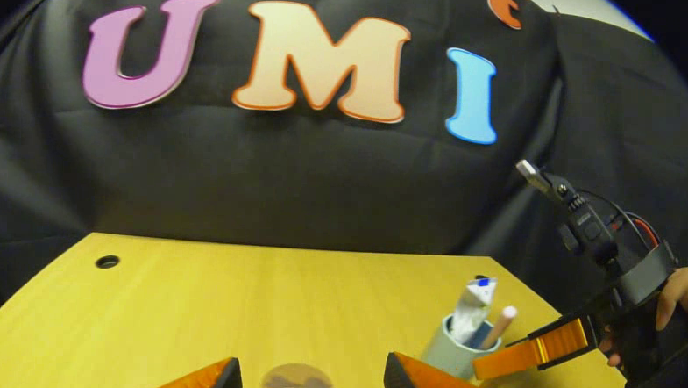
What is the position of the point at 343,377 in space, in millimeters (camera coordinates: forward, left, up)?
(279, -5, -255)

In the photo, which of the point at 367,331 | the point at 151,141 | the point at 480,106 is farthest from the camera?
the point at 480,106

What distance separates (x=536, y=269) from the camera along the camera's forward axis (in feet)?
2.560

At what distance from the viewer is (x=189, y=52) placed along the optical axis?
1.407 ft

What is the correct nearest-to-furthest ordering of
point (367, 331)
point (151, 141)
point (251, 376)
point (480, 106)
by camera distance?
1. point (251, 376)
2. point (367, 331)
3. point (151, 141)
4. point (480, 106)

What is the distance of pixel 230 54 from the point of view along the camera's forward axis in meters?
0.461

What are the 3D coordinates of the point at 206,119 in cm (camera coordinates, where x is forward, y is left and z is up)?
(49.4, 26.4, 17.9)

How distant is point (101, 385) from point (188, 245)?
0.424 m

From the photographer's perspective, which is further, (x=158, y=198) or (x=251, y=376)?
(x=158, y=198)

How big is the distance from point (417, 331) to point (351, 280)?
18.7cm

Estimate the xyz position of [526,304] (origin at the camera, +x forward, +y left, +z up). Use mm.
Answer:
(527, -455, -271)

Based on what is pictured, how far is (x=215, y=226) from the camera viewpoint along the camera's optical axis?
1.900 feet

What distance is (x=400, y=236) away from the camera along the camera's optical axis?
2.347ft

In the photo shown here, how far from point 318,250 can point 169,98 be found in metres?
0.518

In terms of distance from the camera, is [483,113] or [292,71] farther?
[483,113]

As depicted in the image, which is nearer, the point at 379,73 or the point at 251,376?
the point at 251,376

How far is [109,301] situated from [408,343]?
0.493m

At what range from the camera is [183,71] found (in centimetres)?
44.0

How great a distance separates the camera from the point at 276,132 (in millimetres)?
547

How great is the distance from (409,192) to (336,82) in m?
0.336

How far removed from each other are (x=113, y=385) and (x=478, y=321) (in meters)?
0.437

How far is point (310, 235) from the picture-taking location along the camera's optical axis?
0.650 metres

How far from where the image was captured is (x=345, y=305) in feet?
1.471
